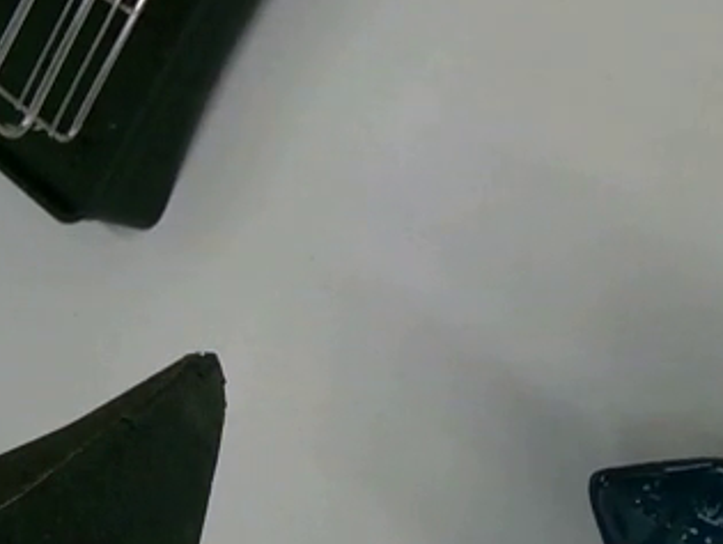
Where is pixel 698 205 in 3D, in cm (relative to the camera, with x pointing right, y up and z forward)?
(11.8, 2.3, 30.4)

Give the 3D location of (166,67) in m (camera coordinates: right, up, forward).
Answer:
(-0.082, 0.088, 0.399)

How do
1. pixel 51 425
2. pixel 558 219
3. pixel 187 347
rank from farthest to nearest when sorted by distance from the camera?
pixel 51 425, pixel 187 347, pixel 558 219

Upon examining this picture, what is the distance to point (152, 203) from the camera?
43.6cm

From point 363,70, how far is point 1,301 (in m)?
0.23

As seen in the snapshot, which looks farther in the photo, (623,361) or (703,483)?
(623,361)

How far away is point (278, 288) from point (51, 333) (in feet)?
0.46

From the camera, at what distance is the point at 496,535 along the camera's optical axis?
0.33m

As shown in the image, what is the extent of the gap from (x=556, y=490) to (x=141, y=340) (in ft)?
0.70

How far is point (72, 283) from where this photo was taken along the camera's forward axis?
468 millimetres

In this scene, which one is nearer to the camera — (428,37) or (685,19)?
(685,19)

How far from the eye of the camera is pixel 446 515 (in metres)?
0.34

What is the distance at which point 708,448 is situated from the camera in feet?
0.95

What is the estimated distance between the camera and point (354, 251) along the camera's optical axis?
1.246 feet

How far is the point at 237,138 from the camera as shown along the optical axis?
426 millimetres

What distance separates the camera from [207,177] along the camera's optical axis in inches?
16.97

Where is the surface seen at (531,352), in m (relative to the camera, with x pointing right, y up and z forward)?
(0.063, -0.030, 0.329)

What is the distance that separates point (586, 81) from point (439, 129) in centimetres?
6.4

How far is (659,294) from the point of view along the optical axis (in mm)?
306

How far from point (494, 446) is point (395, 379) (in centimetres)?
5.0

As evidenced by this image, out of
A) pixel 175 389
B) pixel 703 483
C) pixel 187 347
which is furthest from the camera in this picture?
pixel 187 347

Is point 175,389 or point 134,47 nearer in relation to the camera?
point 175,389

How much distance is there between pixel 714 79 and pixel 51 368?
1.109 feet
